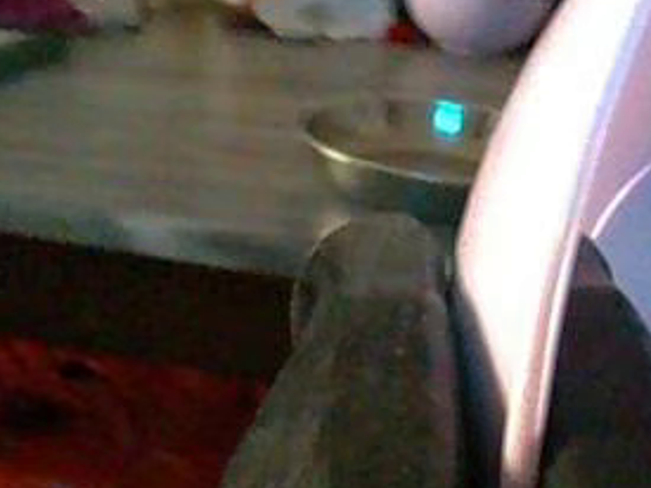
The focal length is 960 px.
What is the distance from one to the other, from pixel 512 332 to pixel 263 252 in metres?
0.374

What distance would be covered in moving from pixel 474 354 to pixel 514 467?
11 millimetres

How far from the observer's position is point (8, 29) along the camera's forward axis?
27.71 inches

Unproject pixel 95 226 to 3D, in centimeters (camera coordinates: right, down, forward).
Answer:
(-10.5, -0.9, 44.6)

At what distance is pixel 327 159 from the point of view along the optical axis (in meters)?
0.482

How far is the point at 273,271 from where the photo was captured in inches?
17.31

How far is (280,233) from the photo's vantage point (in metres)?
0.443

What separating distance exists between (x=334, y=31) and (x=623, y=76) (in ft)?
2.792

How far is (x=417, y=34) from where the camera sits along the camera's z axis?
0.914 meters

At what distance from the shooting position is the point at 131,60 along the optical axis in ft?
2.451

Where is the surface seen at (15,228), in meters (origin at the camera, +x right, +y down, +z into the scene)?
(-0.145, -0.008, 0.455)

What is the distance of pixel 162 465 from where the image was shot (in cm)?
72.4

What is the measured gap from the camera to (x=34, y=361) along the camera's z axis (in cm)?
82.2

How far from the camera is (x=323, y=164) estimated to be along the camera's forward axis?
0.495 meters

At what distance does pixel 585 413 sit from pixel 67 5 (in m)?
0.726

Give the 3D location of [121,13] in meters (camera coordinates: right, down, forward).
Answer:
(-0.172, -0.196, 0.815)

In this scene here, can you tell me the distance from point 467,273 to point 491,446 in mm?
18

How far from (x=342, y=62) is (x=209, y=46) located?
0.112 m
